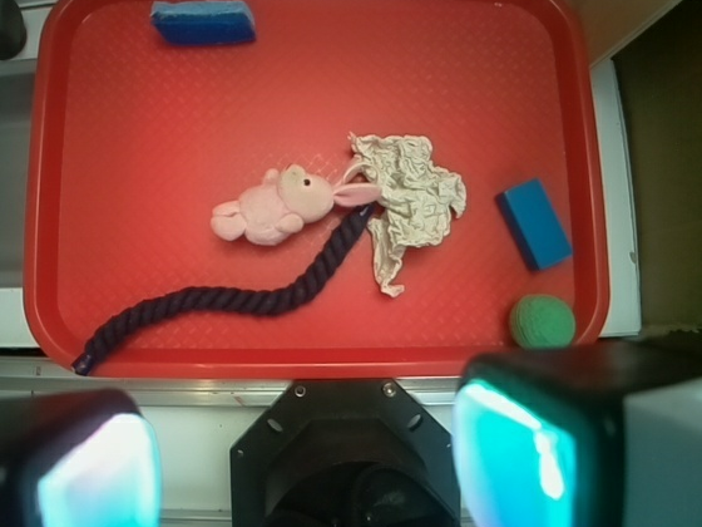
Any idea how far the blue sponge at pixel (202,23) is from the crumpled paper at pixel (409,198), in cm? about 18.8 cm
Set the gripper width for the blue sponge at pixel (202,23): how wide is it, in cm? about 3.0 cm
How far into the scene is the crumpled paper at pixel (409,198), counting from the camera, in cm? about 26.6 cm
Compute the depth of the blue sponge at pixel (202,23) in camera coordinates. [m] about 0.281 m
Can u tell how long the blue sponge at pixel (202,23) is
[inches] about 2.7 in
